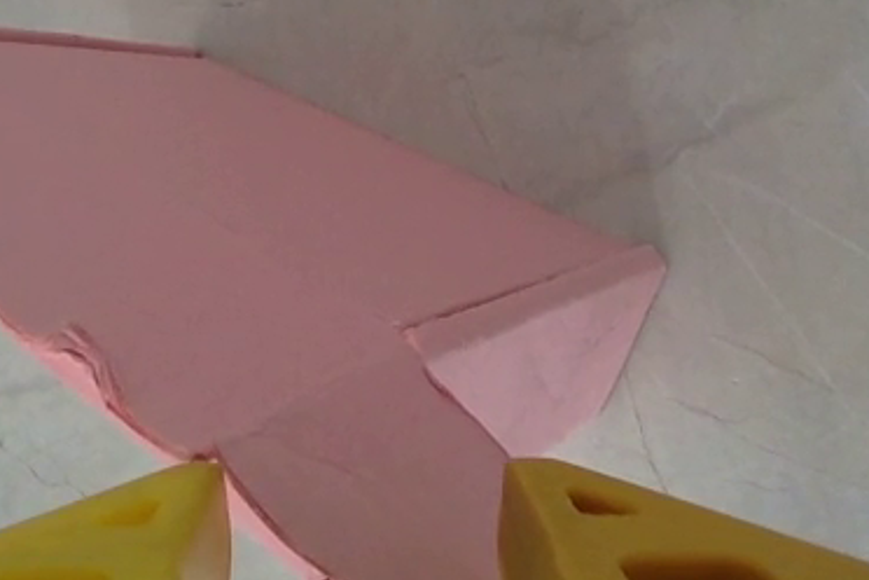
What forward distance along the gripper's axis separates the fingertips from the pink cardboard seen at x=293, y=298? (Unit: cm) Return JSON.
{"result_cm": 3.8}
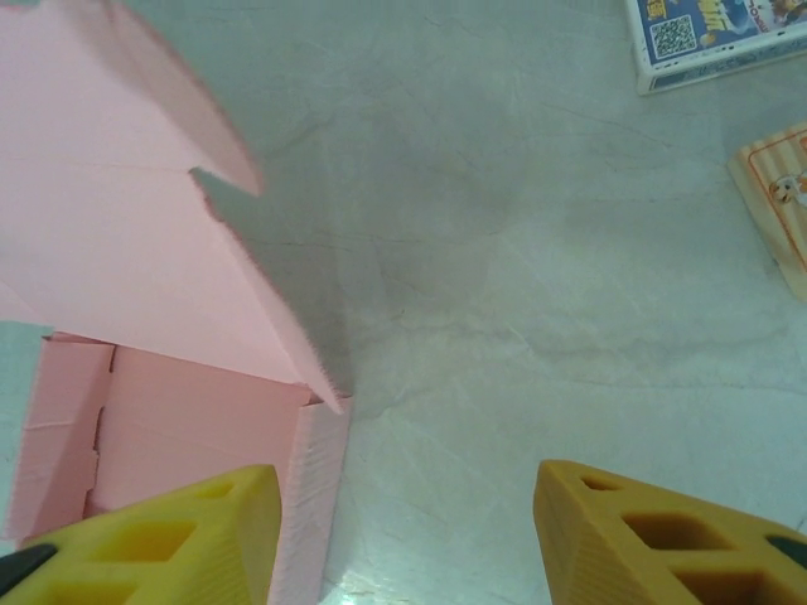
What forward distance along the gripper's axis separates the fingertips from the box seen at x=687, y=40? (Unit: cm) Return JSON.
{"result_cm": 14.1}
